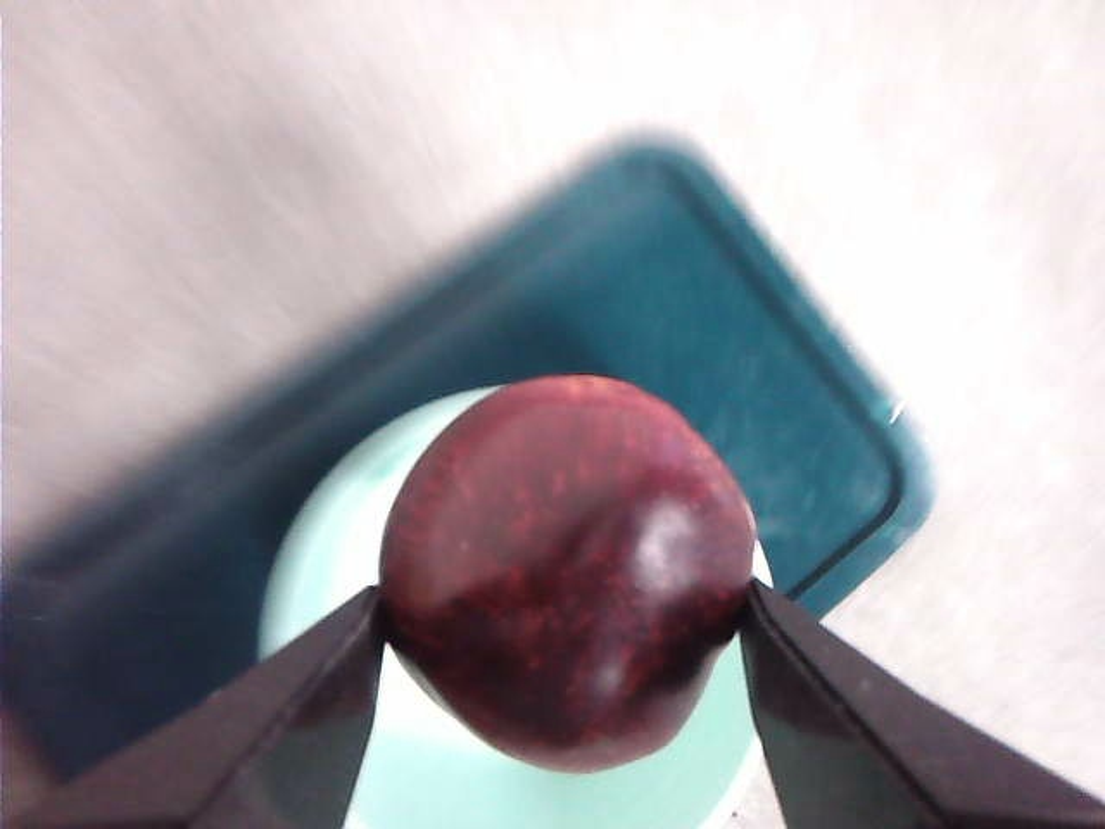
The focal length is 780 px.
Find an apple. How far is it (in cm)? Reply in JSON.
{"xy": [565, 556], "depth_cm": 10.5}
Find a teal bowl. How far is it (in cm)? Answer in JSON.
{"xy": [432, 776], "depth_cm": 20.9}
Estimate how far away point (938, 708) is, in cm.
8.4
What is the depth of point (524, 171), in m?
0.272
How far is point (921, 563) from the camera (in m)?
0.269
